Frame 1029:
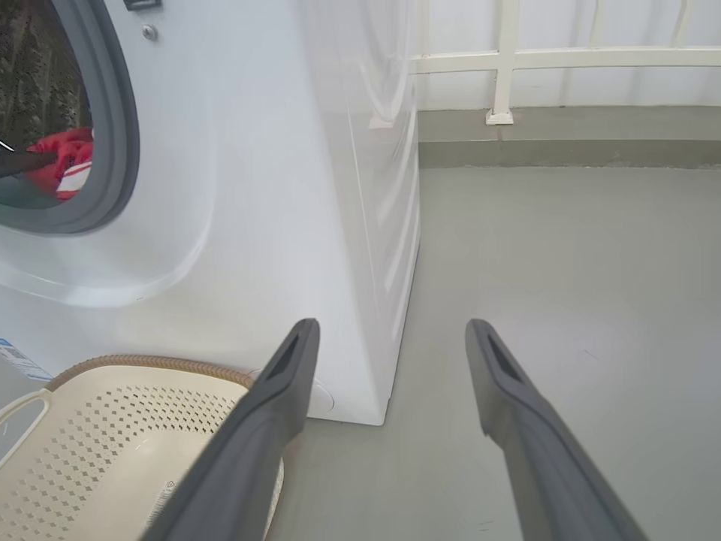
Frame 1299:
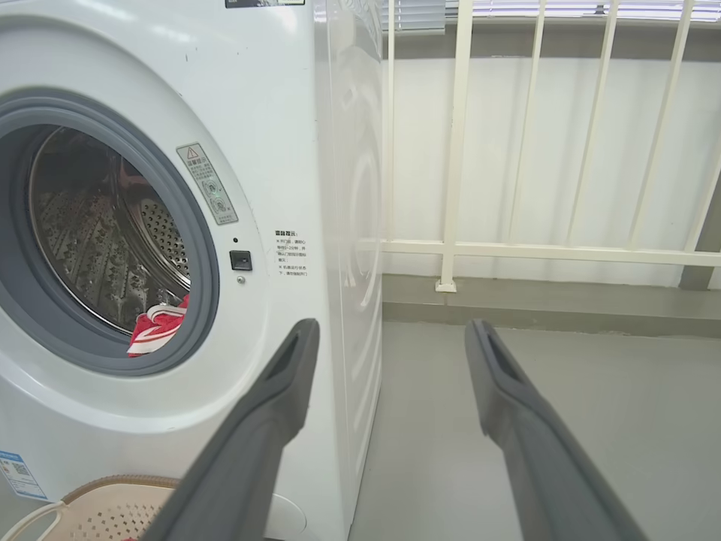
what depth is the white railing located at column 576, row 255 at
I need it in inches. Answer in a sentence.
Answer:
The distance from the camera to the white railing located at column 576, row 255 is 48.5 inches.
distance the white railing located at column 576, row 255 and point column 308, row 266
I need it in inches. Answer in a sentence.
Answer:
Taking depth into account, the white railing located at column 576, row 255 and point column 308, row 266 are 46.0 inches apart.
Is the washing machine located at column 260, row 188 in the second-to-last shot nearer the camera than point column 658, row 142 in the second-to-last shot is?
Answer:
Yes
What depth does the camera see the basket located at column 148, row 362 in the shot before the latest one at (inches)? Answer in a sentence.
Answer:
By my estimate, the basket located at column 148, row 362 in the shot before the latest one is 17.5 inches from the camera.
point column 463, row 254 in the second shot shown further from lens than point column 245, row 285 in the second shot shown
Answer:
Yes
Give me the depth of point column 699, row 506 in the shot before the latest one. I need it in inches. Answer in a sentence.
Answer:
From where the picture was taken, point column 699, row 506 in the shot before the latest one is about 13.9 inches away.
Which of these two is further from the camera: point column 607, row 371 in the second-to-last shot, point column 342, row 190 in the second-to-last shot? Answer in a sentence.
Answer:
Between point column 607, row 371 in the second-to-last shot and point column 342, row 190 in the second-to-last shot, the greater distance from the camera belongs to point column 607, row 371 in the second-to-last shot.
